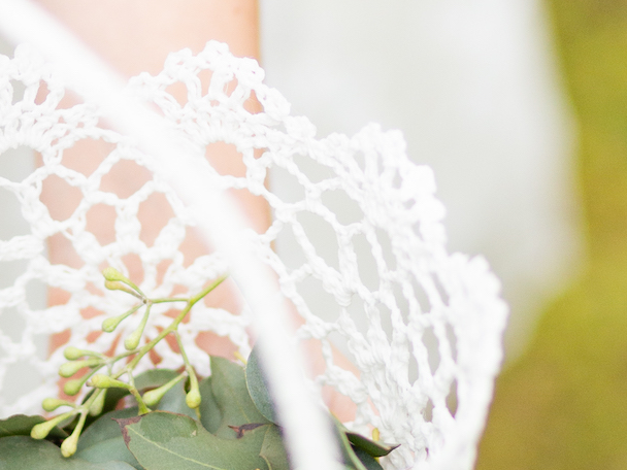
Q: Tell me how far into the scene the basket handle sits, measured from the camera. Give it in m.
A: 0.534 metres
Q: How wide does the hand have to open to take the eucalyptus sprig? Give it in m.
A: 0.027 metres
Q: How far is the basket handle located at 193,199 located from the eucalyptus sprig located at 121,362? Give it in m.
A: 0.119 metres
